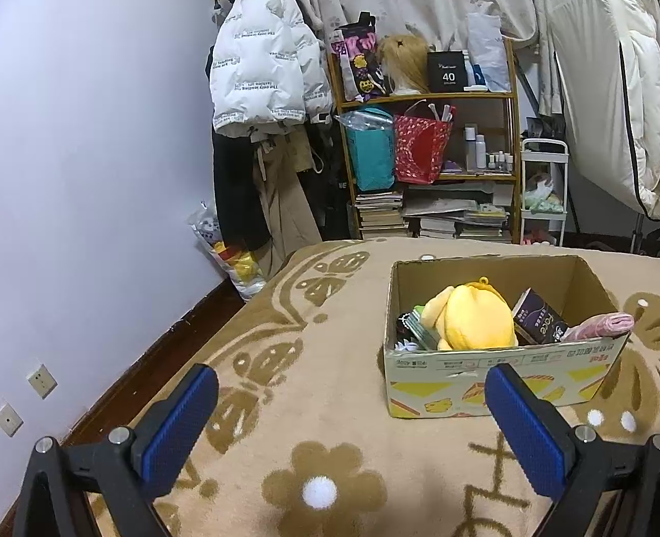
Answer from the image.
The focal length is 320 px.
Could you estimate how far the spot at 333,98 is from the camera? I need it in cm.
It's 107.9 cm away.

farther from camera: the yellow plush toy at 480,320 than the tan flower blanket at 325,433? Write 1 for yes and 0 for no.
0

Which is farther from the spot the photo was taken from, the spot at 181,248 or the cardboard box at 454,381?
The spot at 181,248 is further away.

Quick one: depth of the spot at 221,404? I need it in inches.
Looks like 14.7 in.

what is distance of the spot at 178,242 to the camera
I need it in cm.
It's about 119.5 cm away.

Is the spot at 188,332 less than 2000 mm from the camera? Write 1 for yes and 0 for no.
1

